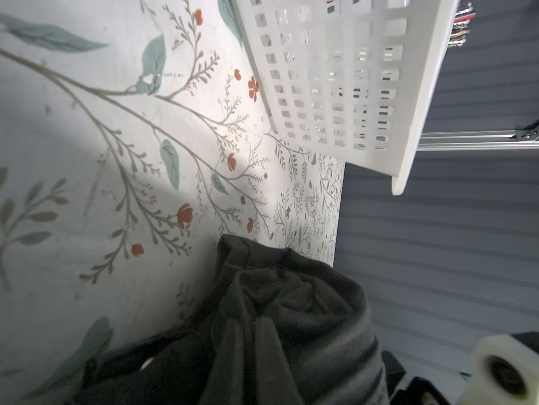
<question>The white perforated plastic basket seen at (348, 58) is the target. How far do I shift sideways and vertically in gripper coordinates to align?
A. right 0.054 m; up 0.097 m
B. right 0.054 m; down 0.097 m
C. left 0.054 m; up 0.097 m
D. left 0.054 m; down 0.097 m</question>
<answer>A</answer>
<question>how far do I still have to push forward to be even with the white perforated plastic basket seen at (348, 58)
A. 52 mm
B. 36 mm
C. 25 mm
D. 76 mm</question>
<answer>D</answer>
